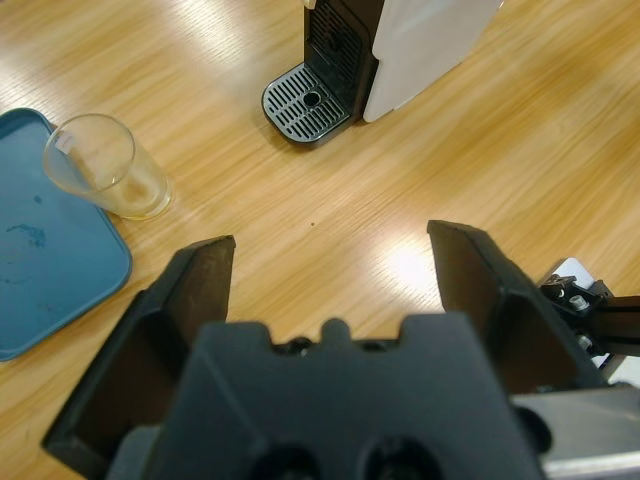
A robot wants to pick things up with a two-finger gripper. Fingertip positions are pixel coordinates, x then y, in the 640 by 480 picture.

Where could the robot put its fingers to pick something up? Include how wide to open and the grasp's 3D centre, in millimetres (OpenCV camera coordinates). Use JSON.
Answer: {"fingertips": [[73, 205], [143, 132]], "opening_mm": 90, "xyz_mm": [-196, -82, 266]}

